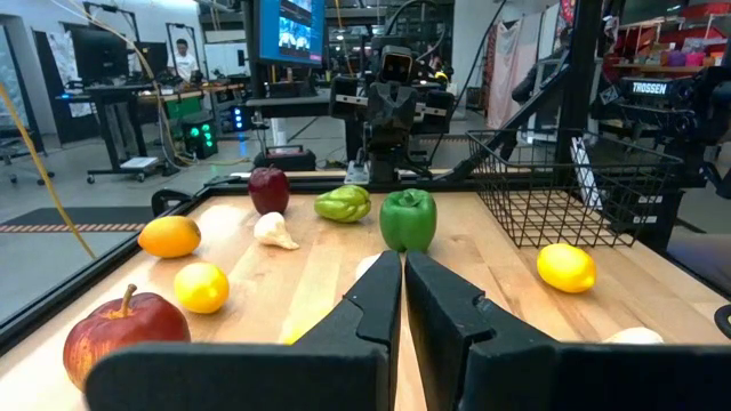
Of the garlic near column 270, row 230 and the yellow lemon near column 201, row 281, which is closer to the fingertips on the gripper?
The yellow lemon.

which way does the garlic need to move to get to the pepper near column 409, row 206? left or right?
Right.

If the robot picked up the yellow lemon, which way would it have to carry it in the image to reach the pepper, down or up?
Up.

